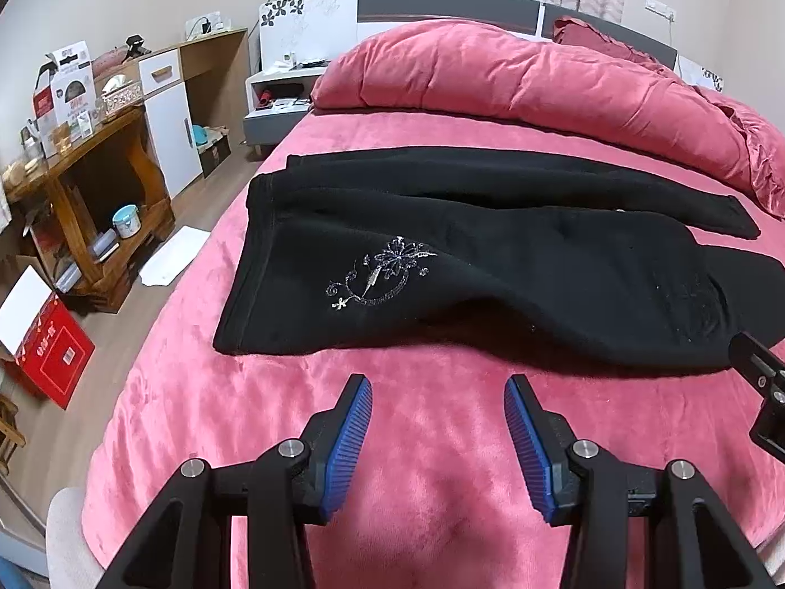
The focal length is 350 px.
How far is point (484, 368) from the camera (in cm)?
25.7
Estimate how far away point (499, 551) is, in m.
0.161
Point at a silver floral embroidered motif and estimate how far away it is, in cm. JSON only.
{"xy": [399, 256], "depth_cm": 27.3}
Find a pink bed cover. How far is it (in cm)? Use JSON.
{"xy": [436, 537], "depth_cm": 16.7}
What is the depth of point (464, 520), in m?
0.176
